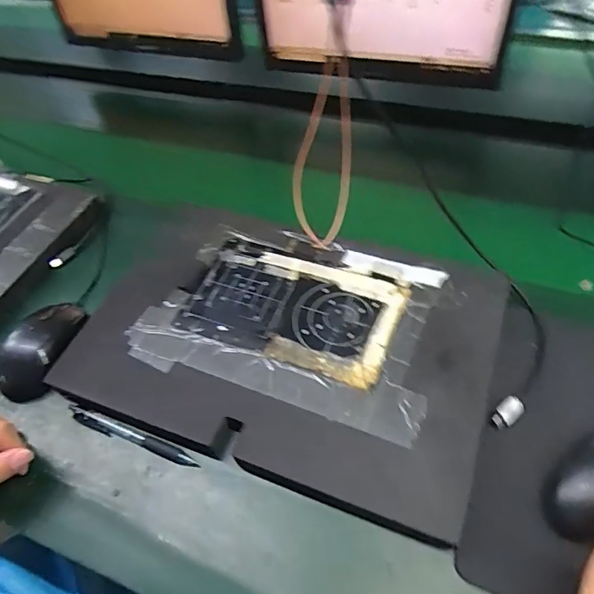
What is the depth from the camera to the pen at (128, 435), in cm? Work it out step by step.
Edge pixels: (70, 410), (199, 464)
True span parallel to the image plane ≈ 12.5 cm
Apparent span = √((199 - 70)² + (464 - 410)²) = 140 px
Focal length ≈ 470 px
Distance from the camera = focal length · true span / apparent span = 470 · 12.5 / 140 = 42.0 cm
